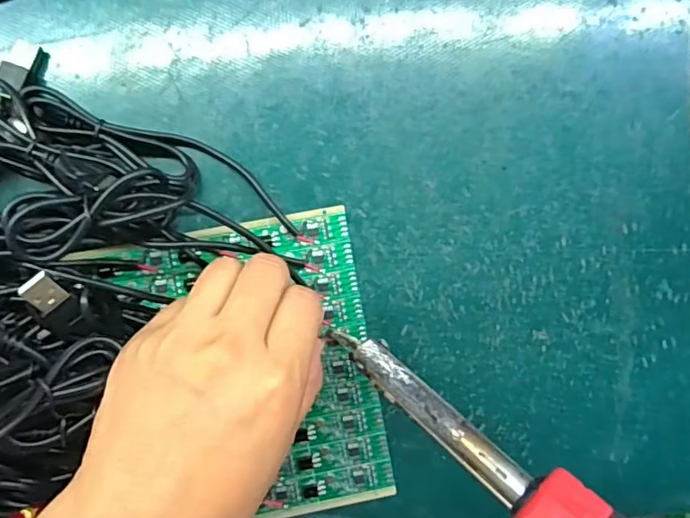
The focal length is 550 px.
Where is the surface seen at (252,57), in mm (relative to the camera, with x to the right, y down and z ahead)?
(-45, -97, 264)

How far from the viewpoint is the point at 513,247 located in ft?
0.90

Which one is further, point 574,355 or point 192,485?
point 574,355

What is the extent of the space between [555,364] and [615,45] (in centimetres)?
16.1

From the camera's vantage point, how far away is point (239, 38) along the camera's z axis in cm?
26.3

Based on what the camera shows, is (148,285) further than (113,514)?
Yes

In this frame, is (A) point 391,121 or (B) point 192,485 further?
(A) point 391,121

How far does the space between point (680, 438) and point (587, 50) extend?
0.20m

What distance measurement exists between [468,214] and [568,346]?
8.3 cm

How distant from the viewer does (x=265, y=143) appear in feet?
0.87

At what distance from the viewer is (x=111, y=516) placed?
18.4cm

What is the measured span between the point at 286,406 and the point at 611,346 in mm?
177

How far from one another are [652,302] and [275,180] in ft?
0.65

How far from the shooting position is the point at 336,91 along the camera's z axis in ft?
0.88

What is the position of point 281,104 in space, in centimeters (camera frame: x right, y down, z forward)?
(-3.1, -7.4, 26.6)

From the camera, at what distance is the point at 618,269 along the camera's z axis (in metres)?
0.28

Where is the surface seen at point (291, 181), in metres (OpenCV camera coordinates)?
(-0.026, -0.037, 0.267)

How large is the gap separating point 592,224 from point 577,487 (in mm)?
133

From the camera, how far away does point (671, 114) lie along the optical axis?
0.28 meters

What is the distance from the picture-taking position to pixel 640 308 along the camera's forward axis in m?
0.28

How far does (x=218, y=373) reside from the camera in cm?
18.8
